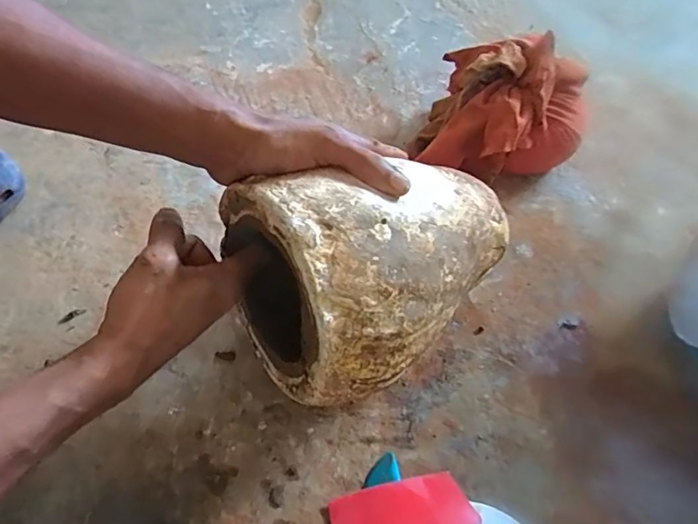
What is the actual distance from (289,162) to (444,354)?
239 millimetres

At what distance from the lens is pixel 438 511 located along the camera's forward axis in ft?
1.281

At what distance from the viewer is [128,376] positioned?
0.332 m

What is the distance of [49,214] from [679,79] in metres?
0.883

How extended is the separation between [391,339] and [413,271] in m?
0.048

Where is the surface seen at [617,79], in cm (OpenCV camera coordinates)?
(40.3, -27.4, 76.7)

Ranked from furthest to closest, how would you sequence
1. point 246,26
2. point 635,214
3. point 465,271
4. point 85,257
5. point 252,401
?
point 246,26, point 635,214, point 85,257, point 252,401, point 465,271

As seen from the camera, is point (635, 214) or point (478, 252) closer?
point (478, 252)

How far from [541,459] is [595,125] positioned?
0.462 m

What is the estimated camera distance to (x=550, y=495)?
1.370ft

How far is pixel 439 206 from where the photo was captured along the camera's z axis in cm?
38.6

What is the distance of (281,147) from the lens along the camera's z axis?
351 mm

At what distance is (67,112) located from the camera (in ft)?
1.039

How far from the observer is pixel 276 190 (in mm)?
341

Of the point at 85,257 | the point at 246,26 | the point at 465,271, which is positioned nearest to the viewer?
the point at 465,271

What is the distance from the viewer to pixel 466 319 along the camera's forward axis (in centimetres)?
50.3

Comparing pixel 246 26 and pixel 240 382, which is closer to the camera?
pixel 240 382

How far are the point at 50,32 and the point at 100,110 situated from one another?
0.048 meters

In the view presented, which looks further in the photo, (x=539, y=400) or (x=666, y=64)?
(x=666, y=64)

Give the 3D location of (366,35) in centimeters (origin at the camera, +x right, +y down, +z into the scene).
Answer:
(2.6, -34.1, 76.9)

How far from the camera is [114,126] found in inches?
12.92

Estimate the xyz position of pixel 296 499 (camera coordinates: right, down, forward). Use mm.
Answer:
(-41, 185, 399)

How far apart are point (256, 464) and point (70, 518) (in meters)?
0.139
